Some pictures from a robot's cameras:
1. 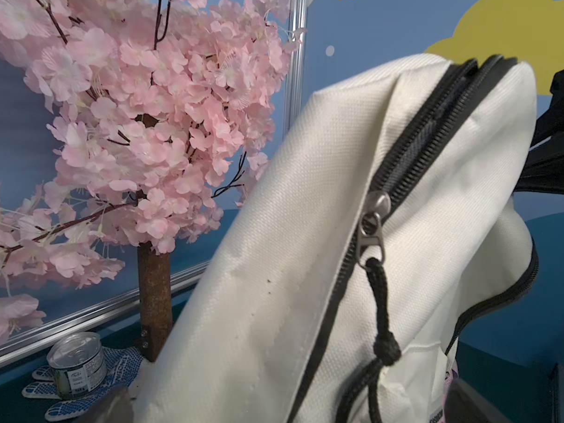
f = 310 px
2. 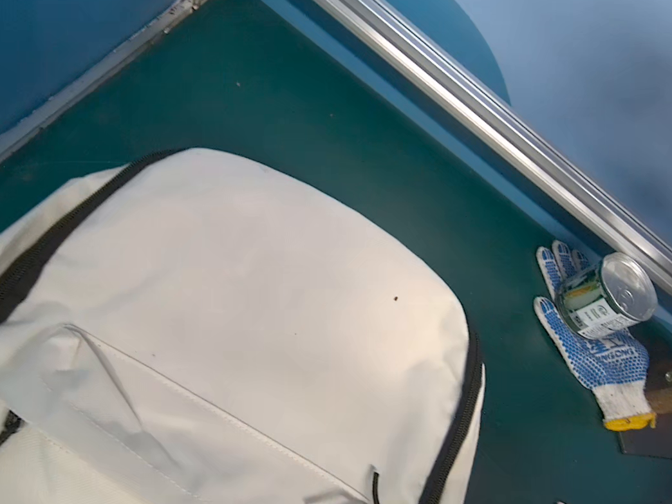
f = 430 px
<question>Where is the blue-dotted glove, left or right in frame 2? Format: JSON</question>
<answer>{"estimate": "right"}</answer>
